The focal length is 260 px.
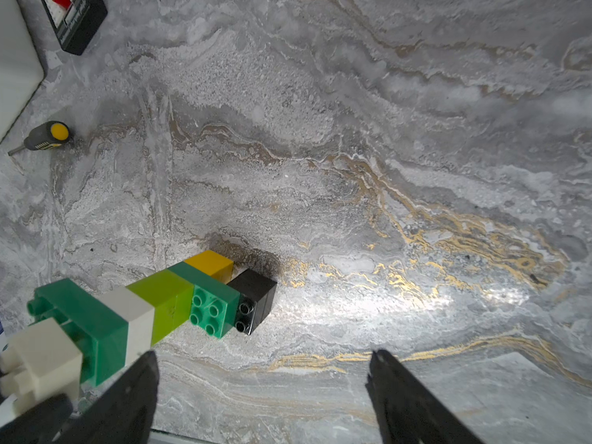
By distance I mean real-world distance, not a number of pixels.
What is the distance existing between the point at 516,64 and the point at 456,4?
47 mm

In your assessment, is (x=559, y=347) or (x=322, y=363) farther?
(x=322, y=363)

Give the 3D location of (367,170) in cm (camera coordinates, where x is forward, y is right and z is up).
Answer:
(19.6, 5.0, 3.5)

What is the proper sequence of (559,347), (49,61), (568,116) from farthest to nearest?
1. (49,61)
2. (559,347)
3. (568,116)

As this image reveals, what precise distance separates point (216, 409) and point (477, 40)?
0.387 meters

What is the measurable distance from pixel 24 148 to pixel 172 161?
0.299 m

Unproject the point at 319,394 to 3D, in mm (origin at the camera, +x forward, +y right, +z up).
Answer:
(248, 20, -147)

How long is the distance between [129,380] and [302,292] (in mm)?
169

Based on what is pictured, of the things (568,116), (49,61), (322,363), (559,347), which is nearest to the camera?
(568,116)

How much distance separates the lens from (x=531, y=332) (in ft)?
0.598

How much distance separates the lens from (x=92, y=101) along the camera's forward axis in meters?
0.283

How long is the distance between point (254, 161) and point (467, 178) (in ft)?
0.504

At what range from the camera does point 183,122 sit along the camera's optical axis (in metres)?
0.244

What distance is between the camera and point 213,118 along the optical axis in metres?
0.231

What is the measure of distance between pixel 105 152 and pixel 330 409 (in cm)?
35.2

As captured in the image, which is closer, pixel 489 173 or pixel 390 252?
pixel 489 173

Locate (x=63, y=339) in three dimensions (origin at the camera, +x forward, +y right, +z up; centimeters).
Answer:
(13.7, -13.2, -6.2)

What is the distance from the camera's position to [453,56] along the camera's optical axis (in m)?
0.167

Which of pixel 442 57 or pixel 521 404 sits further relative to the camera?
pixel 521 404

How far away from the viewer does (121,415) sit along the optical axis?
0.067 metres

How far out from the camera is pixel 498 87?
0.164 meters

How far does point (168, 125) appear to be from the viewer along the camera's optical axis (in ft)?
0.821

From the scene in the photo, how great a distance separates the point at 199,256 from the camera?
0.813 feet
